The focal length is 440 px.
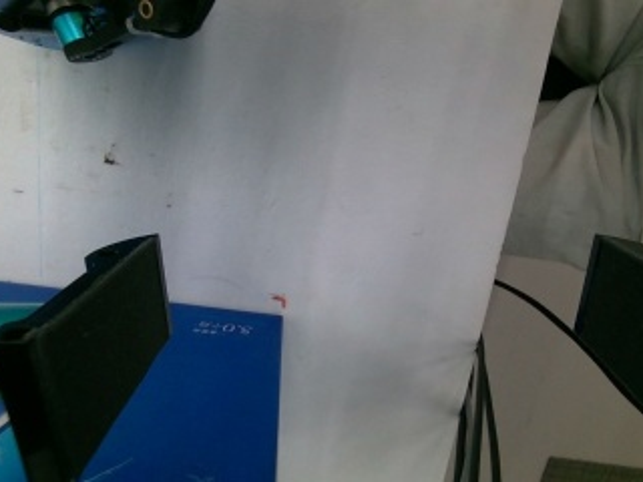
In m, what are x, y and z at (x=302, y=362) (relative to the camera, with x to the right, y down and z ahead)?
(-0.013, 0.085, 0.306)

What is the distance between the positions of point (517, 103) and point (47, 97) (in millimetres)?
282

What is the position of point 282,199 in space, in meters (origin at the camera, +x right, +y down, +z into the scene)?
(-0.025, -0.026, 0.277)

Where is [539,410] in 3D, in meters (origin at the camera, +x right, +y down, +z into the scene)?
(0.548, 0.427, 1.075)

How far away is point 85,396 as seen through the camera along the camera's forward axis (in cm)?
6.9

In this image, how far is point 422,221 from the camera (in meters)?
0.287

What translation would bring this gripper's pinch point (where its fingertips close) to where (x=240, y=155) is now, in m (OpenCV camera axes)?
(-0.062, -0.060, 0.155)

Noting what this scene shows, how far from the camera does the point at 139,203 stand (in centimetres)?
27.1

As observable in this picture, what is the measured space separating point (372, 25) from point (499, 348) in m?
0.933

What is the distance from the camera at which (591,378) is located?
106.2 cm

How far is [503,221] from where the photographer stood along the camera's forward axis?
0.291m

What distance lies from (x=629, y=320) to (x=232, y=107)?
23.2cm

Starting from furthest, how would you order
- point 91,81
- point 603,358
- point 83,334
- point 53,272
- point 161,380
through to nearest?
point 53,272
point 91,81
point 161,380
point 603,358
point 83,334

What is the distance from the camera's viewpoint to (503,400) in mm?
1057

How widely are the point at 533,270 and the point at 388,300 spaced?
30.97 inches

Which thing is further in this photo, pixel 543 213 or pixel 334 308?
pixel 543 213

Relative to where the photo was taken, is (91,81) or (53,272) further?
(53,272)

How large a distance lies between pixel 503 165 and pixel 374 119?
0.091 meters

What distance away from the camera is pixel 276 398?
0.209 m

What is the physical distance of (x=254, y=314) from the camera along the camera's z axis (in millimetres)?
290

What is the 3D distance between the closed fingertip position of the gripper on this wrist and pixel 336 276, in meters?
0.179

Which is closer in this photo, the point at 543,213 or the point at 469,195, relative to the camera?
the point at 469,195

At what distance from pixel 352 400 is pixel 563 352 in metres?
0.922

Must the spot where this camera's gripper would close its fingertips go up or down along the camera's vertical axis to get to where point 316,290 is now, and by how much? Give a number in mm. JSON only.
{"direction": "down", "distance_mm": 26}

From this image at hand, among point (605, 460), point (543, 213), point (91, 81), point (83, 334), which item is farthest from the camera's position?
point (605, 460)

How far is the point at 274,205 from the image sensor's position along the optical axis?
27.8 centimetres

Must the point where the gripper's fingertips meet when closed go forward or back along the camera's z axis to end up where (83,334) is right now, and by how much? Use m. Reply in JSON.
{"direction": "back", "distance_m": 0.044}
